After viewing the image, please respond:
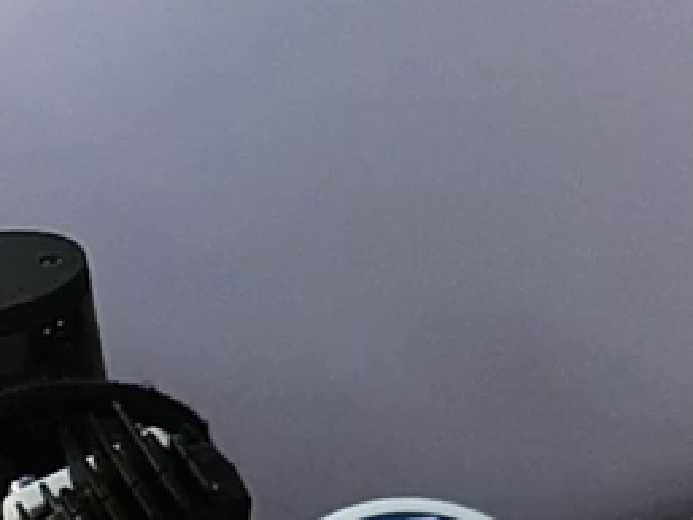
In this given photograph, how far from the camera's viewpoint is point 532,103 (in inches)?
23.14

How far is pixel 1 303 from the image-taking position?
0.716 feet

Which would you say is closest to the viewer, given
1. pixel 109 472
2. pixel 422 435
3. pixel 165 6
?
pixel 109 472

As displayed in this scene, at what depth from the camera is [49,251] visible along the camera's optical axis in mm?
246

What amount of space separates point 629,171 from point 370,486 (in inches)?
11.33

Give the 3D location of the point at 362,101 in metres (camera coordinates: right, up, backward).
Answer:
(0.010, 0.100, -0.577)

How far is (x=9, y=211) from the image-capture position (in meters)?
0.577

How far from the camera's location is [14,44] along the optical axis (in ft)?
1.793

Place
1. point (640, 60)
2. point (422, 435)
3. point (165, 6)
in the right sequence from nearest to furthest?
1. point (165, 6)
2. point (640, 60)
3. point (422, 435)

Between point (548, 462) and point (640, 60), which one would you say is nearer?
point (640, 60)

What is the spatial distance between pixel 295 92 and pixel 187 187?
91mm

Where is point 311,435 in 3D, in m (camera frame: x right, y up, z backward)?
(-0.025, -0.122, -0.640)

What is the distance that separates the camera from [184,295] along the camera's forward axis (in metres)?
0.604

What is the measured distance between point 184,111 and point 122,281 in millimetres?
120

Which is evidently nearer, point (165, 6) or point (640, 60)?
point (165, 6)

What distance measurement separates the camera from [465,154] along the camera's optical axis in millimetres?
593

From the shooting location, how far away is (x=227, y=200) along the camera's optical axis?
0.588 m

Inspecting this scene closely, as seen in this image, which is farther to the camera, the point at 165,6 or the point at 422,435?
the point at 422,435

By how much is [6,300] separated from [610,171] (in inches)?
18.60

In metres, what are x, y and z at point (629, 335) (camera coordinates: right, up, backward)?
(0.202, -0.057, -0.643)

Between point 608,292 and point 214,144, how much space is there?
289 mm

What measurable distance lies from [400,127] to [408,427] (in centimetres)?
21.1

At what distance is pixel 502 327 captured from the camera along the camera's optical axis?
630mm
